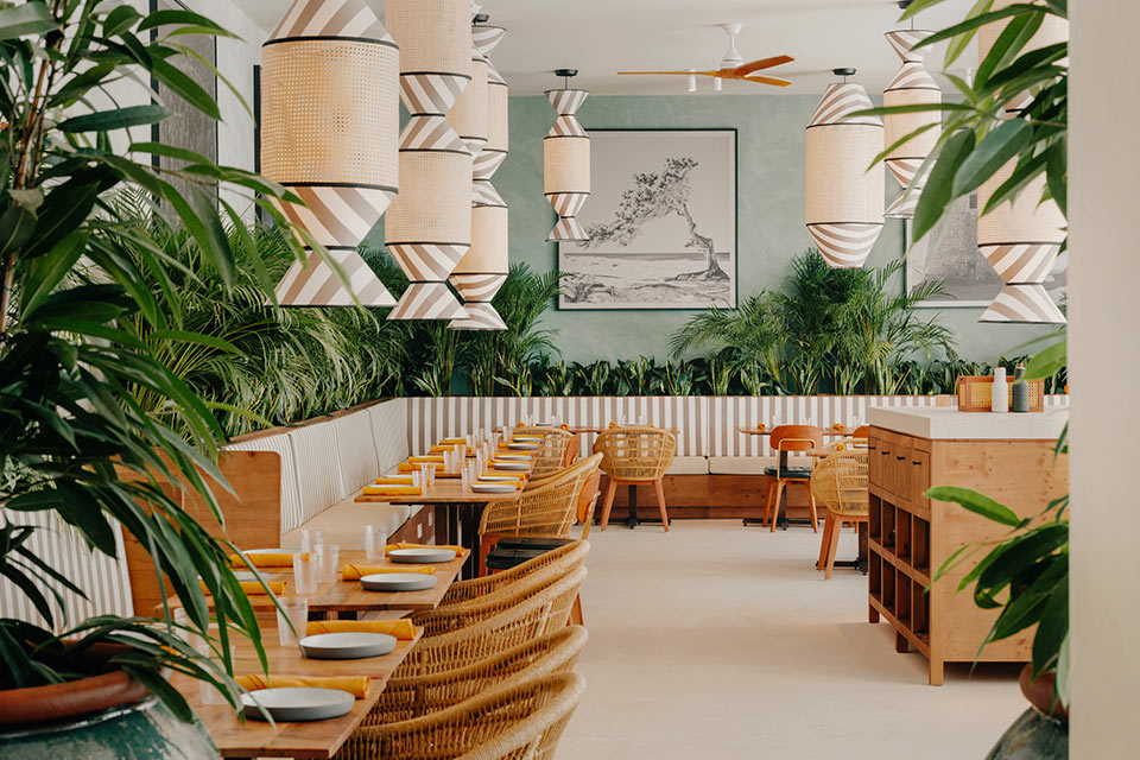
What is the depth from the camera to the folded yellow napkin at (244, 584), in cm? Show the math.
Edge pixels: (200, 587), (285, 587)
Actual span parallel to the image plane ≈ 24.7 cm
Apparent span = 285 - 200 = 85 px
Focal length ≈ 1140 px
Depth = focal length · actual span / apparent span = 1140 · 24.7 / 85 = 331.3 cm
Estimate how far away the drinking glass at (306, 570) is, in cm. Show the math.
Edge pixels: (305, 552), (305, 594)
Actual span parallel to the image plane ≈ 12.6 cm
Apparent span = 594 - 552 = 42 px
Depth = focal length · actual span / apparent span = 1140 · 12.6 / 42 = 342.0 cm
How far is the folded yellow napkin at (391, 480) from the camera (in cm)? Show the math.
Edge pixels: (375, 479), (412, 480)
Actual span parallel to the image plane ≈ 21.7 cm
Apparent span = √((412 - 375)² + (480 - 479)²) = 37 px
Depth = focal length · actual span / apparent span = 1140 · 21.7 / 37 = 668.6 cm
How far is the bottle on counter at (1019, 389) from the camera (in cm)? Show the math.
Edge pixels: (1021, 365), (1021, 412)
Actual span parallel to the image plane ≈ 21.6 cm
Apparent span = 412 - 365 = 47 px
Depth = focal length · actual span / apparent span = 1140 · 21.6 / 47 = 523.9 cm
